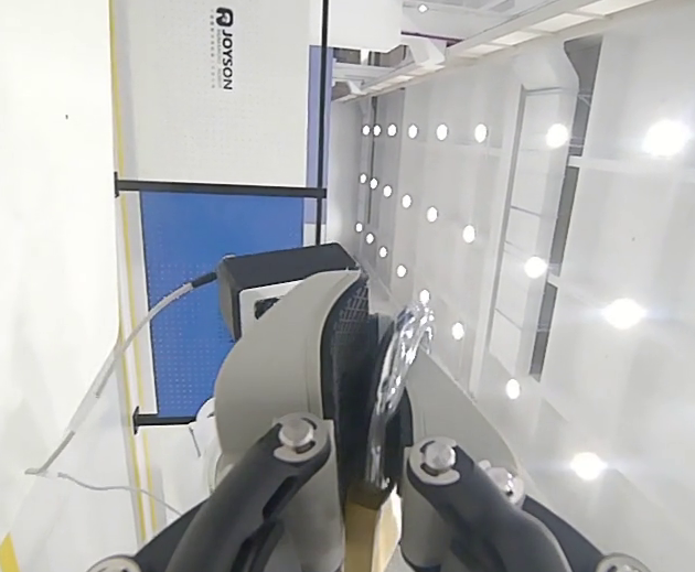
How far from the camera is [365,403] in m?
0.121

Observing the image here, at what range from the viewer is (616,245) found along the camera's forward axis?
15.172 ft

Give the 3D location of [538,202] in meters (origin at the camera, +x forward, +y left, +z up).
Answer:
(5.683, -2.084, 0.915)

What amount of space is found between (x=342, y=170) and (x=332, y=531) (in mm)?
7669

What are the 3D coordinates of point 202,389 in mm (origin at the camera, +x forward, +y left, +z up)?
(3451, 943, -675)

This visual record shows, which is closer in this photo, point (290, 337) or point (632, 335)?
point (290, 337)

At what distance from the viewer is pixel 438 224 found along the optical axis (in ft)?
23.596

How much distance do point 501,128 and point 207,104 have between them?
4222 millimetres

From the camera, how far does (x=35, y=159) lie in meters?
0.410

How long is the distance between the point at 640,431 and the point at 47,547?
14.415 feet

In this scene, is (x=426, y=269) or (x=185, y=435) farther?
(x=426, y=269)

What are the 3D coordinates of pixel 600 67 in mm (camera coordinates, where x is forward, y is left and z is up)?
(4800, -2330, 2017)

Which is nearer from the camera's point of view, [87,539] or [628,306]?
[87,539]

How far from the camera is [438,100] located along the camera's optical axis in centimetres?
711.8

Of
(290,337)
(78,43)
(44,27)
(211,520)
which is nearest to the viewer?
(211,520)

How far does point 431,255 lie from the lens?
24.030 ft

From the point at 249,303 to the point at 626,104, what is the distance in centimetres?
520.8

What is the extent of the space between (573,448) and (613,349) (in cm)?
111.3

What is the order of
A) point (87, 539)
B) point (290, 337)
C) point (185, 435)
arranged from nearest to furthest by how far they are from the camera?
point (290, 337) → point (87, 539) → point (185, 435)

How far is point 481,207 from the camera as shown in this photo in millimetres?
6433

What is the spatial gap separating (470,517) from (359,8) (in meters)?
6.491

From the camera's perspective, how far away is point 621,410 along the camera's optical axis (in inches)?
177.26

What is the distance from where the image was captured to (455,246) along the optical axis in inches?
270.90
